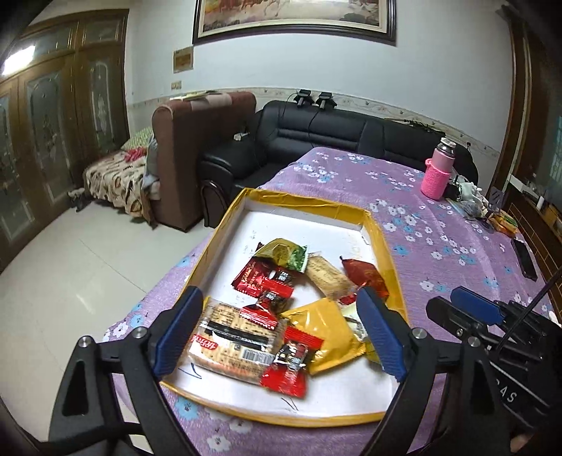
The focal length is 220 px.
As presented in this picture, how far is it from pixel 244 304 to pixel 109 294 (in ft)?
4.270

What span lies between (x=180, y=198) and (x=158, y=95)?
5.762 feet

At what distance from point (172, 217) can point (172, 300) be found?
136.9 centimetres

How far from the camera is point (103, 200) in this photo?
69.51 inches

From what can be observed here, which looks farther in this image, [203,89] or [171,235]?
[203,89]

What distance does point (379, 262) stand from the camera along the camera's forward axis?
0.287 m

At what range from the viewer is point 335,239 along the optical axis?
1.130 feet

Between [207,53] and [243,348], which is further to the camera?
[207,53]

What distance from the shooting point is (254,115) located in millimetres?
1601

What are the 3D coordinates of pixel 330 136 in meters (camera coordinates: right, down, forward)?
(0.373, -0.688, 1.428)

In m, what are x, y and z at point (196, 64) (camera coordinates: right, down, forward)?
(-0.843, -1.711, 1.608)

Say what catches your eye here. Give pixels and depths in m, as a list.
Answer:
- black sofa (337, 129): 1.391 m

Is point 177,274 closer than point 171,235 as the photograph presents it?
Yes

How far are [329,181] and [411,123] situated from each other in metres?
1.438

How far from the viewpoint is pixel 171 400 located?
0.133 metres

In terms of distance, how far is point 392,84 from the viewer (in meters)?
1.234

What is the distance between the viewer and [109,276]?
109.3 centimetres

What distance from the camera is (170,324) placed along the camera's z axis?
3.01 inches
